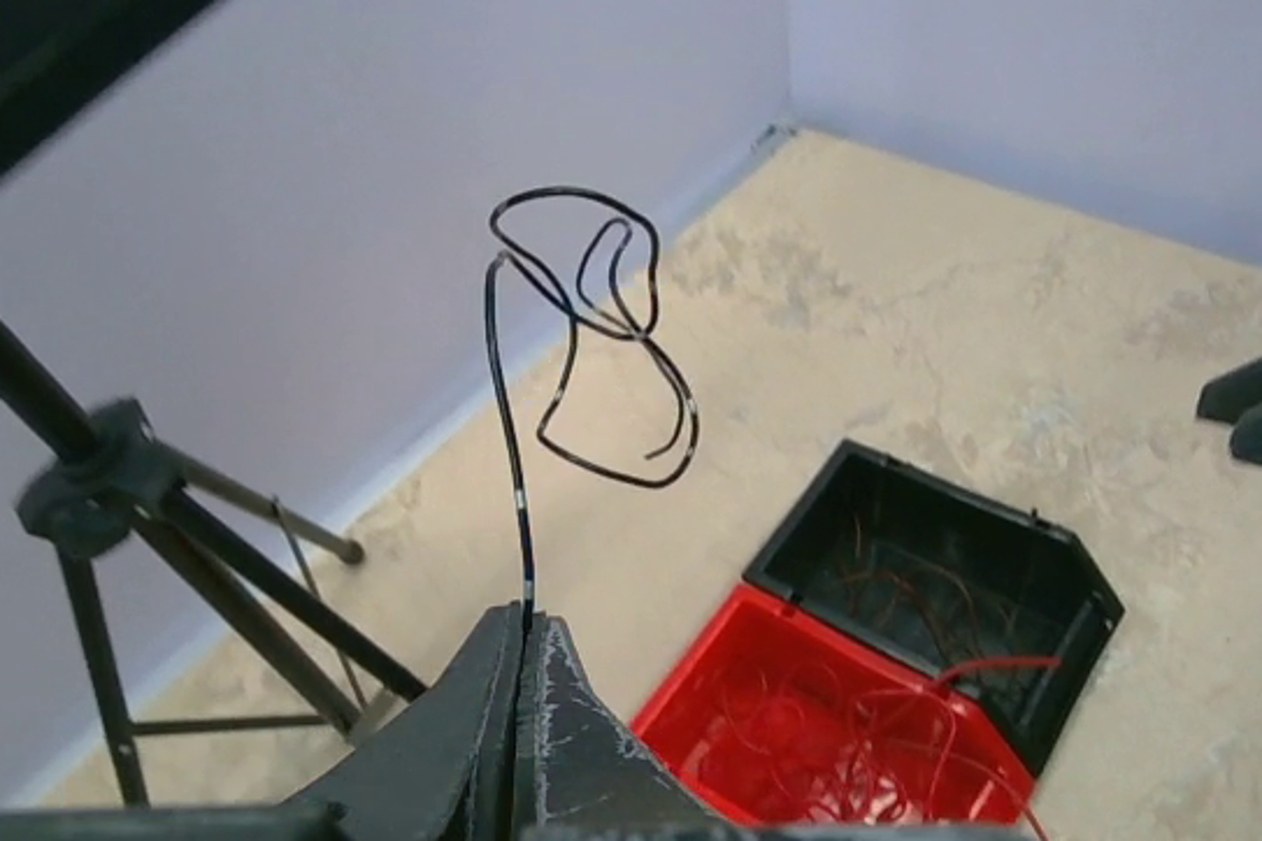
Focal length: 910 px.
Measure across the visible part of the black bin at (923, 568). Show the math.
Physical span ≈ 18.3 cm
Edges: (807, 489), (1089, 677)
Span in the image = √((1089 - 807)² + (677 - 489)²) = 339 px
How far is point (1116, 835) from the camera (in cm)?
47.1
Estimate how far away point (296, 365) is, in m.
0.650
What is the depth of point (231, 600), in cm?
43.3
